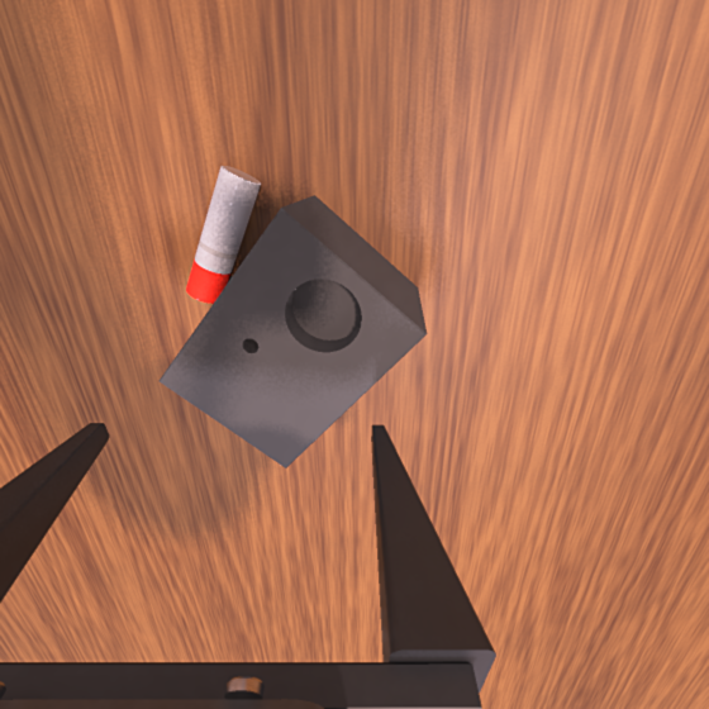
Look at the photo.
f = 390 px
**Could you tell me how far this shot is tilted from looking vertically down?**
26 degrees

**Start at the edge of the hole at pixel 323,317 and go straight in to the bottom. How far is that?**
0.4 in

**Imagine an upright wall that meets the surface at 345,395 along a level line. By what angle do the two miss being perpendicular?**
0 degrees

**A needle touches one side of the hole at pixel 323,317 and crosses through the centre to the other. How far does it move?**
0.9 in

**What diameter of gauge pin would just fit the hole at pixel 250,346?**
0.2 in

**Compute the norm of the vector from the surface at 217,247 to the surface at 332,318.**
2.2 in

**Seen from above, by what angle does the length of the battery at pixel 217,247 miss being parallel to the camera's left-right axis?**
64 degrees

